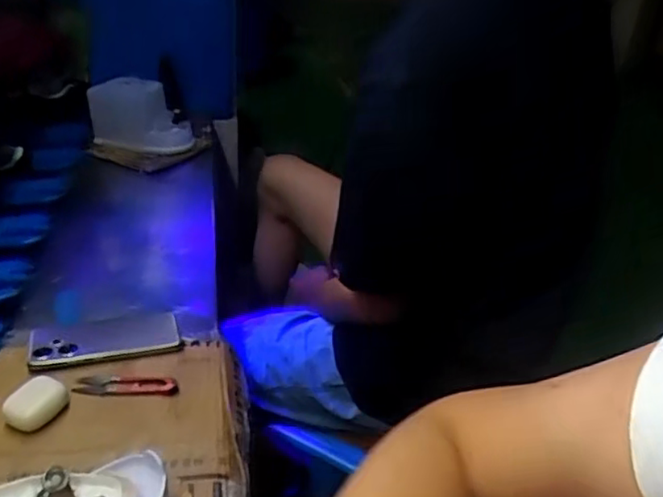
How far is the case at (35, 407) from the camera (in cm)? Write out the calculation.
Edge pixels: (8, 425), (62, 382)
Real span ~ 6.6 cm
Span in the image = sqrt((62 - 8)**2 + (425 - 382)**2) = 69 px
Focal length ~ 640 px
Distance from the camera = focal length * real span / span in the image = 640 * 6.6 / 69 = 61.2 cm
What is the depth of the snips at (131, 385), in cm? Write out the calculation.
Edge pixels: (72, 387), (178, 387)
Real span ~ 11.0 cm
Span in the image = 178 - 72 = 106 px
Distance from the camera = focal length * real span / span in the image = 640 * 11.0 / 106 = 66.4 cm
